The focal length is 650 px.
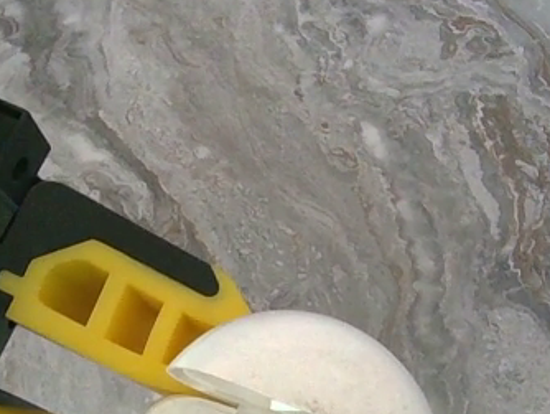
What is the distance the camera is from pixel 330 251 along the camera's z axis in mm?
392

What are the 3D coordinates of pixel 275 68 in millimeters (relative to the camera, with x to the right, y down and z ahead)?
(0, -99, 474)

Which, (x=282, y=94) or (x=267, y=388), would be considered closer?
(x=267, y=388)

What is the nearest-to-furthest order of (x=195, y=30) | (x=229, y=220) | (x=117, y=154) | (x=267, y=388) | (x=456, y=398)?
(x=267, y=388) < (x=456, y=398) < (x=229, y=220) < (x=117, y=154) < (x=195, y=30)

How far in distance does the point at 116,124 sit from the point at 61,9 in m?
0.14

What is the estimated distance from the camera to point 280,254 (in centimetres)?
39.1

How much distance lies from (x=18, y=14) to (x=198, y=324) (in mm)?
483

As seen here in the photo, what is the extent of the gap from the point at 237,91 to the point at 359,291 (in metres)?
0.17

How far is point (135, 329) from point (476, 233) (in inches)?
12.75

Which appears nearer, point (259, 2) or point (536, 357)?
point (536, 357)

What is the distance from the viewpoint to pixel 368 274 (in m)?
0.38

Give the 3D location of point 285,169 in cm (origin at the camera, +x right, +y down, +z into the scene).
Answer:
(0.6, -2.4, 42.5)

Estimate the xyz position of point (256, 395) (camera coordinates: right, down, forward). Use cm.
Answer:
(-0.3, 2.6, 8.9)

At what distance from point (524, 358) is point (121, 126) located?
0.964ft

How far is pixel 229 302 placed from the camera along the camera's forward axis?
0.357 ft

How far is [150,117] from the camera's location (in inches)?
17.76

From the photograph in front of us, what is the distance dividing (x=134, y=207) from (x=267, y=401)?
33.5cm

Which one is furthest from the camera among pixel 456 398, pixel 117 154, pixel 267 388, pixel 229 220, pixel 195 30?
pixel 195 30

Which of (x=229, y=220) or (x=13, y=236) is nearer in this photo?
(x=13, y=236)

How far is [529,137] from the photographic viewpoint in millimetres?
437

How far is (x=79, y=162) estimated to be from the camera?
431 millimetres

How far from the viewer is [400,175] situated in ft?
1.38

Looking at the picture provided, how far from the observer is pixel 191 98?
46.0 centimetres
